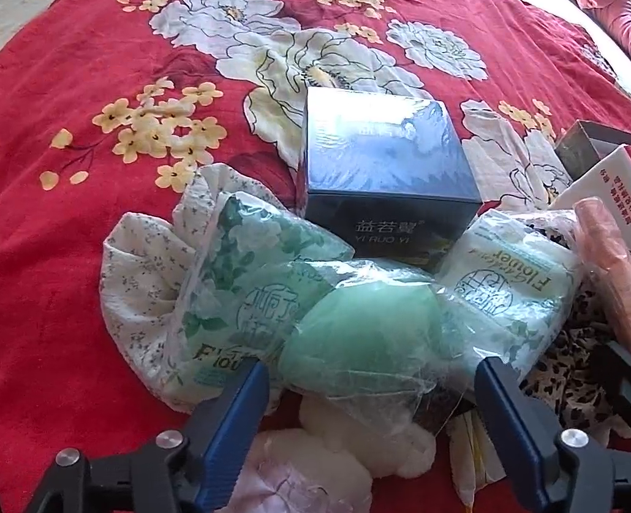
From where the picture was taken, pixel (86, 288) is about six inches away.
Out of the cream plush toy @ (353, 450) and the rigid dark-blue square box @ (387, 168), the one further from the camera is the rigid dark-blue square box.
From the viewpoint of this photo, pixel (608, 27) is twenty-four inches away.
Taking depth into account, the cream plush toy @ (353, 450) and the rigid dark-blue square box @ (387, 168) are four inches apart.
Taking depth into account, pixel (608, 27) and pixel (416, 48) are thirty-two inches apart.
